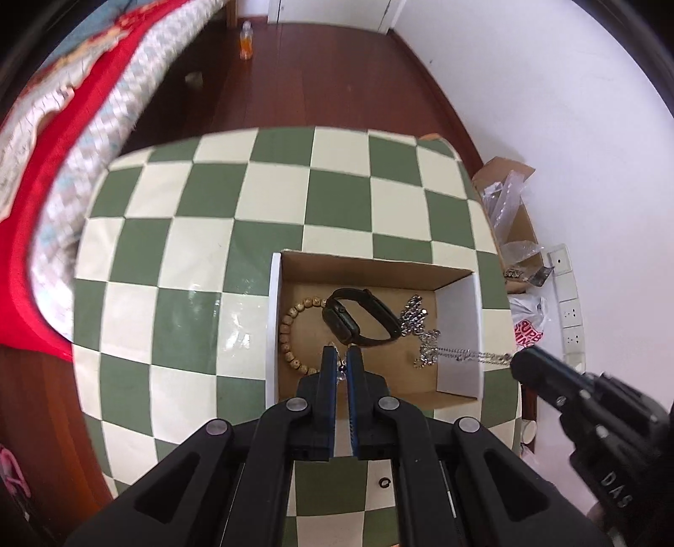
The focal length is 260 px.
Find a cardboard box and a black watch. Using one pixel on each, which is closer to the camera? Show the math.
Cardboard box: pixel (450, 291), depth: about 25.7 cm
Black watch: pixel (342, 325), depth: about 22.4 cm
Comparison: 22.4 < 25.7
Answer: black watch
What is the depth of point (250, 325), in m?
0.238
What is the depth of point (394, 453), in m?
0.062
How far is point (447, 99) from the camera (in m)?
1.037
